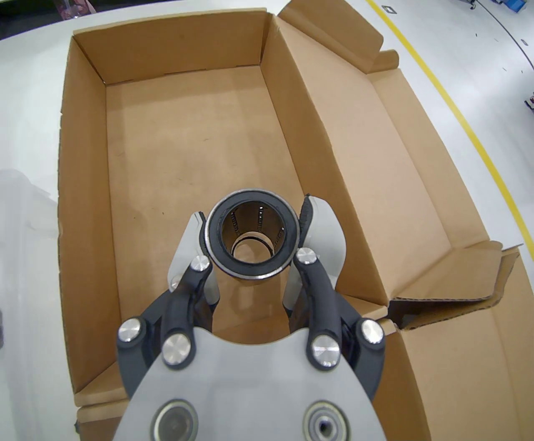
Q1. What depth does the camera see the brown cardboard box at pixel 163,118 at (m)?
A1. 0.236 meters

